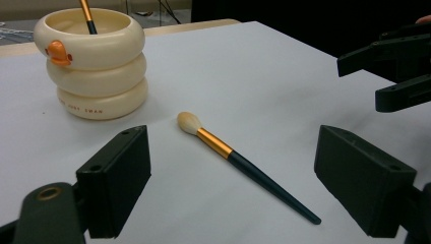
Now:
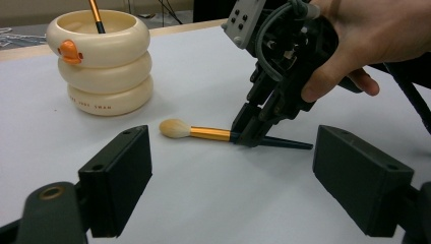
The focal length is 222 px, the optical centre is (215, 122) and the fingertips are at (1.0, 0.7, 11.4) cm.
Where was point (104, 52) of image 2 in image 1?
[95, 54]
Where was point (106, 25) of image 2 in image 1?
[98, 25]
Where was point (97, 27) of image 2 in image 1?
[88, 28]
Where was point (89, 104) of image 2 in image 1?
[80, 107]
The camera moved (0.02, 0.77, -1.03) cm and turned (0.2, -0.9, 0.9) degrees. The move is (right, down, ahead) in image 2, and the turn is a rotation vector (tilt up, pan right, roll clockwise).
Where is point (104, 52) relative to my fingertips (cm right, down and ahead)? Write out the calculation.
In image 1: (95, 54)
Lens distortion: small
Without the rotation = (95, 54) rotated by (-0.2, 0.9, -0.9) degrees = (99, 57)
Parallax in x = 99 - 104 = -5 px, too small to triangulate
Depth ~ 21.4 cm
Right of the camera = (x - centre x) * depth / focal length = (104 - 215) * 21.4 / 222 = -10.7 cm
Down from the camera = (y - centre y) * depth / focal length = (52 - 122) * 21.4 / 222 = -6.7 cm
Offset = (right, down, depth) - fingertips = (-10.7, -6.7, 21.4) - (1.0, 0.7, 11.4) = (-11.7, -7.4, 10.0) cm
If I closed now, would that point be between the fingertips? no
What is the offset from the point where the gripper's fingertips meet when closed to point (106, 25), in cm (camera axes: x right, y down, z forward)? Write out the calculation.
In image 1: (98, 25)
Lens distortion: small
Without the rotation = (98, 25) rotated by (-0.2, 0.9, -0.9) degrees = (101, 29)
Parallax in x = 101 - 106 = -5 px, too small to triangulate
Depth ~ 27.6 cm
Right of the camera ~ -13.8 cm
Down from the camera ~ -12.1 cm
Offset = (right, down, depth) - fingertips = (-13.8, -12.1, 27.6) - (1.0, 0.7, 11.4) = (-14.8, -12.8, 16.2) cm
If I closed now, would that point be between the fingertips? no
